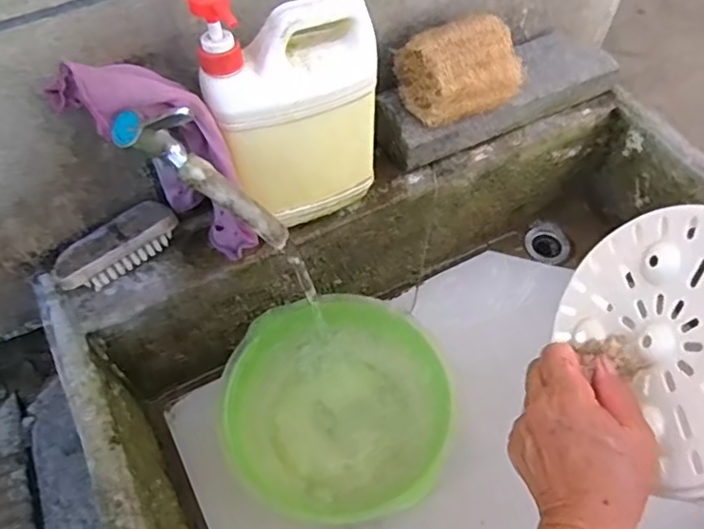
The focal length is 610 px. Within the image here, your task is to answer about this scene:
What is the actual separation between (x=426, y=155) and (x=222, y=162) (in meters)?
0.26

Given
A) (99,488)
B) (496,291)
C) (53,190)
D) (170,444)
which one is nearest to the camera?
(99,488)

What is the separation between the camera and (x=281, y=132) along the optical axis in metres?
0.51

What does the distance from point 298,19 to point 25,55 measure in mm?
203

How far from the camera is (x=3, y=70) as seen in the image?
17.88 inches

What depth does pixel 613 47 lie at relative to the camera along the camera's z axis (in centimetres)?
194.1

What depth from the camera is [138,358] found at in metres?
0.63

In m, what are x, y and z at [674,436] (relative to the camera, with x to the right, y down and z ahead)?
(0.210, 0.112, 0.399)

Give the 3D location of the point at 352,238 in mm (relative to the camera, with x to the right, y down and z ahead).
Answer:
(1, -29, 678)

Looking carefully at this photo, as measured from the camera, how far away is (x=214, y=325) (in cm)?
65.6

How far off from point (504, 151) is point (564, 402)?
39.6 cm

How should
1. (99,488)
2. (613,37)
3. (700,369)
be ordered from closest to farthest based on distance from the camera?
(700,369)
(99,488)
(613,37)

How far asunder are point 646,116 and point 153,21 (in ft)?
1.86

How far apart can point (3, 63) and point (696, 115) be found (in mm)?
1837

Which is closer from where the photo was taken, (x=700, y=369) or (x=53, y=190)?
(x=700, y=369)

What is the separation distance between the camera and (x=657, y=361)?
42.4 cm

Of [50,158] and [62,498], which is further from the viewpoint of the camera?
[62,498]

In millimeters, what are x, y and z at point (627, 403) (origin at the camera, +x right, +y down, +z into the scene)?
(176, 89, 392)

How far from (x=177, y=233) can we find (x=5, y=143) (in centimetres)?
17.7

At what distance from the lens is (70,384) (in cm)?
53.9

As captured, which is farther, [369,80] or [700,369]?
[369,80]

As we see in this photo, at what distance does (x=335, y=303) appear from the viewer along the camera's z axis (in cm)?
68.4

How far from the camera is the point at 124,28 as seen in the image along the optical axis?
1.567 ft
